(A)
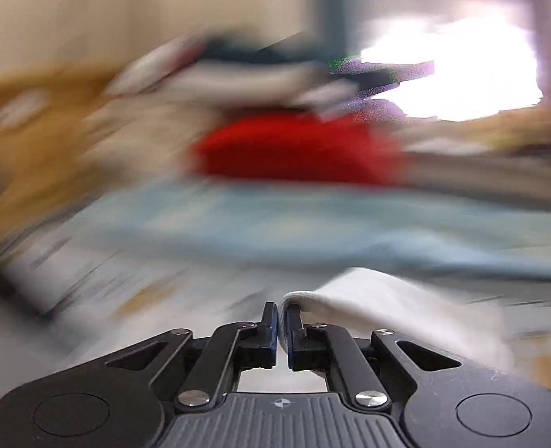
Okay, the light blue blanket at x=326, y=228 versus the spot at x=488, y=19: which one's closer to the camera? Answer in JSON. {"result": "light blue blanket at x=326, y=228"}
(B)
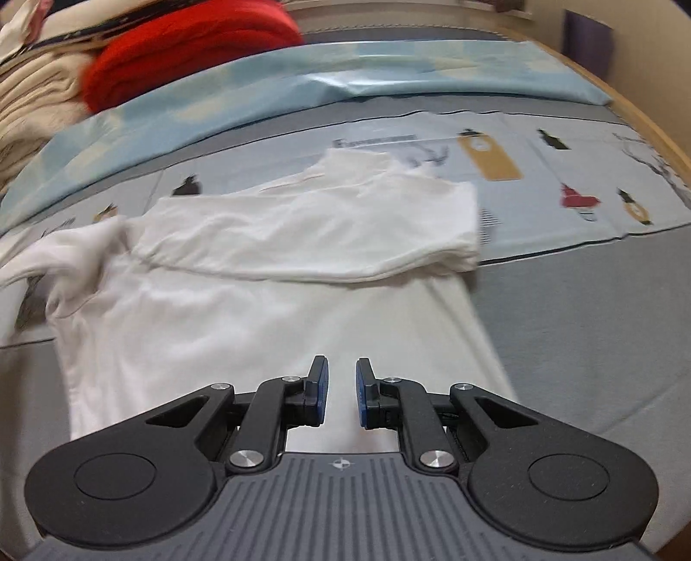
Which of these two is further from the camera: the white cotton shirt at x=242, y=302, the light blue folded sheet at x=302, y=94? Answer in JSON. {"result": "light blue folded sheet"}
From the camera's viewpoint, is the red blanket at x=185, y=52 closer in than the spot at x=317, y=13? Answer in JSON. {"result": true}
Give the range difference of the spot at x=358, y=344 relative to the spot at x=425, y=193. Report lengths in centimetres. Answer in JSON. {"result_cm": -8.3}
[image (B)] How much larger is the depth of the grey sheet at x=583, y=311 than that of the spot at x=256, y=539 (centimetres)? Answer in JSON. {"result_cm": 22.8}
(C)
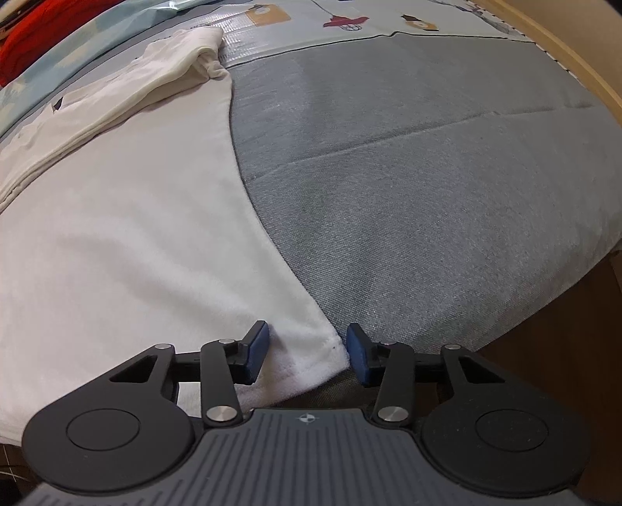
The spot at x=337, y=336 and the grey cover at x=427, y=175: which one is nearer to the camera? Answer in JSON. {"result": "spot at x=337, y=336"}
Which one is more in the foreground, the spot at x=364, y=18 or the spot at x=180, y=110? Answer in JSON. {"result": "spot at x=180, y=110"}
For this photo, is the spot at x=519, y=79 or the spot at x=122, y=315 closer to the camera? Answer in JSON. {"result": "spot at x=122, y=315"}
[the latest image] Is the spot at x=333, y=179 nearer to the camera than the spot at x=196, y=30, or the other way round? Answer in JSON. {"result": "spot at x=333, y=179"}
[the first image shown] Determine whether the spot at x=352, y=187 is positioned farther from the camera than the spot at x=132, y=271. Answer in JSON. {"result": true}
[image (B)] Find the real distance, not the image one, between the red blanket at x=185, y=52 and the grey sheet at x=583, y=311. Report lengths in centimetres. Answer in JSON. {"result_cm": 86.1}
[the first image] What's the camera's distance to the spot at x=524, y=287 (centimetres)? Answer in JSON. {"result_cm": 41.0}
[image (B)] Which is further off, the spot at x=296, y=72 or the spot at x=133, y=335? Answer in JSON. {"result": "spot at x=296, y=72"}
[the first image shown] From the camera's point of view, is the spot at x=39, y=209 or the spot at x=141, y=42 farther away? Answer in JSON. {"result": "spot at x=141, y=42"}
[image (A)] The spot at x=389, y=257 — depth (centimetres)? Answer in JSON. {"result_cm": 53.8}
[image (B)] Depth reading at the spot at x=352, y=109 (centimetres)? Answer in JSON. {"result_cm": 51.8}
